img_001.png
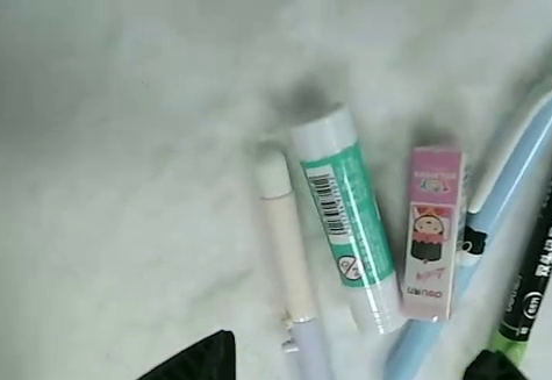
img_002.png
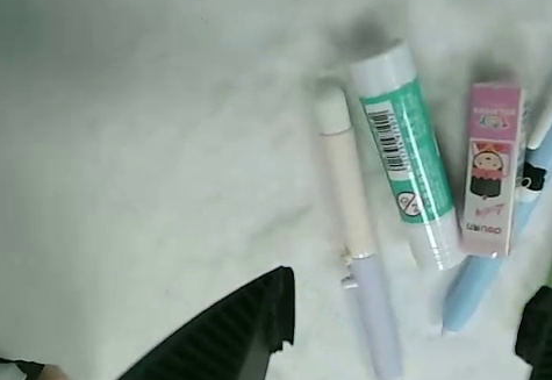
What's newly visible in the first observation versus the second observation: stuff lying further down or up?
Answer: Up.
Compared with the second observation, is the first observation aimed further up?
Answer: Yes.
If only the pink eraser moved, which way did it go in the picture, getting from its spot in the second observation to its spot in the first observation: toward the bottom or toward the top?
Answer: Toward the bottom.
